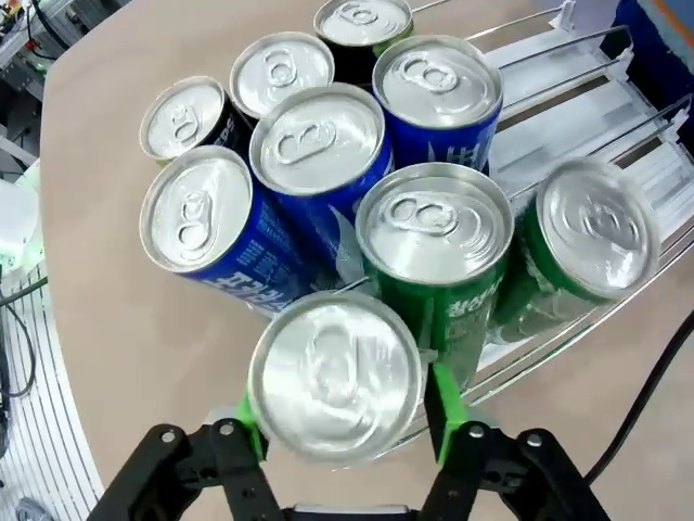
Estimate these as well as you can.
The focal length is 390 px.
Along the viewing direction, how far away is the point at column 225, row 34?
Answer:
approximately 0.366m
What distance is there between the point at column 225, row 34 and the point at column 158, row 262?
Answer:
approximately 0.356m
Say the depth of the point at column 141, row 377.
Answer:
approximately 0.280m
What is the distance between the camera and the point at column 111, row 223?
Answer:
approximately 0.325m
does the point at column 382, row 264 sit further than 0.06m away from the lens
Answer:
yes
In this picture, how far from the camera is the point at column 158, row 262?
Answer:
approximately 0.134m
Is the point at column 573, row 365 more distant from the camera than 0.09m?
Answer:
yes
